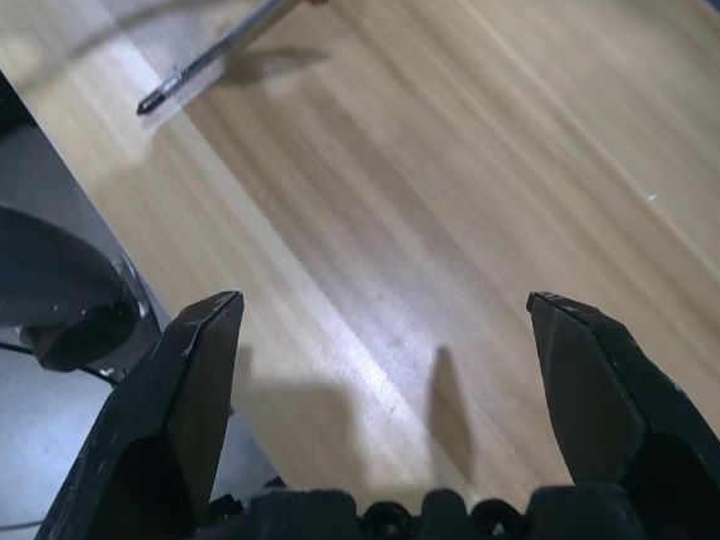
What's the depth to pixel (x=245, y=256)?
Around 19.9 centimetres.
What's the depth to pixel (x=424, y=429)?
Around 18.5 centimetres.
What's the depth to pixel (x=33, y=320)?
Around 34.1 centimetres.
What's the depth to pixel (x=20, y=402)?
Around 73.3 centimetres.
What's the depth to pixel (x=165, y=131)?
Around 21.3 centimetres.
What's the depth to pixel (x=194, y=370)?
Around 9.0 centimetres.
